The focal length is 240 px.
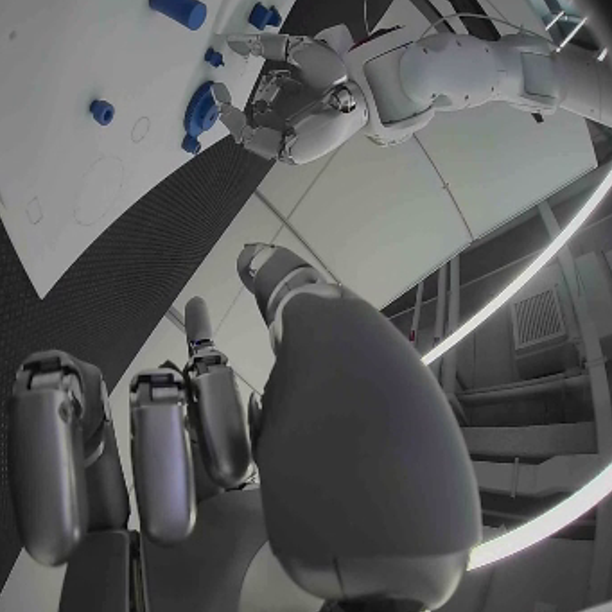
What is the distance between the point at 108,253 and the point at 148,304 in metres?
0.336

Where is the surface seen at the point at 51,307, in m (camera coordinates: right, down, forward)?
(-0.275, -0.010, 0.168)

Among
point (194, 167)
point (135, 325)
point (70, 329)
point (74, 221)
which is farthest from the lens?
point (135, 325)

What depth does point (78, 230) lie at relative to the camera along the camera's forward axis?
0.543ft

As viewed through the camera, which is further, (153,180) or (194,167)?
(194,167)

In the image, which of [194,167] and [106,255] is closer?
[106,255]

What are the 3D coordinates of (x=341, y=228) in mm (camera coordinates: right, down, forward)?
(199, -336, 1303)

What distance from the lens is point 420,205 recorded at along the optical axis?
1.332 m

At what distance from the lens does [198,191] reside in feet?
1.514

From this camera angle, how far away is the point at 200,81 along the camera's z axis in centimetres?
22.2

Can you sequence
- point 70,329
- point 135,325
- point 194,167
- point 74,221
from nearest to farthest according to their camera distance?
point 74,221 < point 70,329 < point 194,167 < point 135,325

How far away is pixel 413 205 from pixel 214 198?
114.2 cm

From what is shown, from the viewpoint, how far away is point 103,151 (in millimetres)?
148

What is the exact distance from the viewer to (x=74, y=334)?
243mm

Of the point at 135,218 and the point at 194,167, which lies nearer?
the point at 135,218

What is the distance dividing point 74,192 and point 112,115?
0.240 ft

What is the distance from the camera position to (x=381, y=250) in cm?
133.7

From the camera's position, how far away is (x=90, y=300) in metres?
0.254

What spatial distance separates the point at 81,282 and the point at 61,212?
11.8 centimetres

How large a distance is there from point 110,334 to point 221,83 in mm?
418

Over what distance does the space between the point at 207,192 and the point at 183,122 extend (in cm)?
29.0

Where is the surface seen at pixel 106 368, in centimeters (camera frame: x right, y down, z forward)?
(-47.6, 10.9, 44.0)

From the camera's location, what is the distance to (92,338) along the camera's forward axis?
1.008 feet
